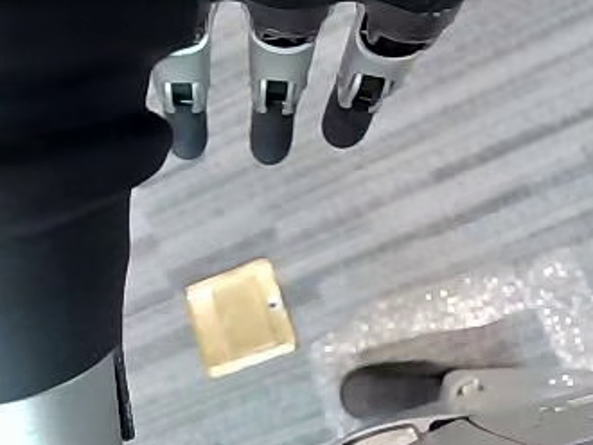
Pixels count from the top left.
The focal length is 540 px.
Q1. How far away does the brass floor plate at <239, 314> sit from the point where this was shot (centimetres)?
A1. 62.8 centimeters

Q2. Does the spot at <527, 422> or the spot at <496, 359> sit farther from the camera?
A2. The spot at <496, 359>

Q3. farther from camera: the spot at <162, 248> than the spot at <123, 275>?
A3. Yes

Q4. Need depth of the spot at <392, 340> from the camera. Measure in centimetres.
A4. 60.5 centimeters

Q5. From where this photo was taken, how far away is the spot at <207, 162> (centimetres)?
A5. 69.4 centimeters

